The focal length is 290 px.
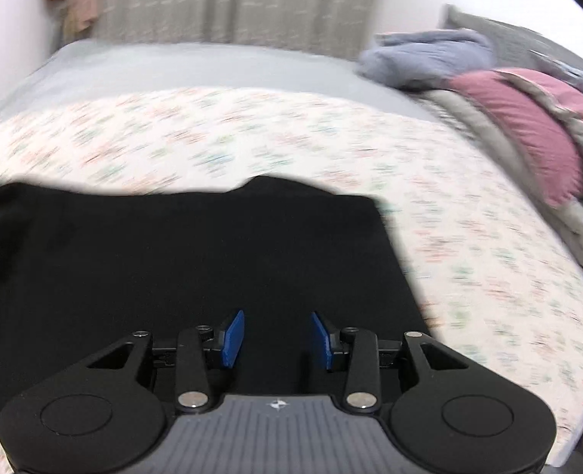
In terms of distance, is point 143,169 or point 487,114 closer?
point 143,169

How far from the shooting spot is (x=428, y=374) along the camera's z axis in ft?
0.212

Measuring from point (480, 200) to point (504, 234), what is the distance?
0.257 ft

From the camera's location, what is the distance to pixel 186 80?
0.529 metres

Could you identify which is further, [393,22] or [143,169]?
[393,22]

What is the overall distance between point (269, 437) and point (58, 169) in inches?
14.36

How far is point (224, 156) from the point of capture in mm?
323

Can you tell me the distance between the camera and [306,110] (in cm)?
48.6

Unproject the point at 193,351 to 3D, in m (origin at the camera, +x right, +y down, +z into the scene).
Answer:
(-0.030, 0.035, 0.081)

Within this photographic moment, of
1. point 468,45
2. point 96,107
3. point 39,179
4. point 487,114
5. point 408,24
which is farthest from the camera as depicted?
point 408,24

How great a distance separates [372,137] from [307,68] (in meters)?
0.551

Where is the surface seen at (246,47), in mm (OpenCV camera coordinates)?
(-179, -809, 1017)

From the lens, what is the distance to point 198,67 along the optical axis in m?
0.630

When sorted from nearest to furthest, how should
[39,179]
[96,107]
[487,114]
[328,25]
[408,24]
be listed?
[39,179] < [96,107] < [487,114] < [408,24] < [328,25]

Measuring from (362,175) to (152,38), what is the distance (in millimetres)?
2086

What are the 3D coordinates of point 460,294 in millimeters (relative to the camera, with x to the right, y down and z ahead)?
(170, 55, 247)

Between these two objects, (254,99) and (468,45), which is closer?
(254,99)

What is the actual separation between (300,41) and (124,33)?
1349 mm

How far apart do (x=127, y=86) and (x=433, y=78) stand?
36.50 inches

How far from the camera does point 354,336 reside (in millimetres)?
96

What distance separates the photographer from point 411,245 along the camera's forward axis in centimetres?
28.0

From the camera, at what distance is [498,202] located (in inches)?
17.05

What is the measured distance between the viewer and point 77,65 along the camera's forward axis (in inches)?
23.68
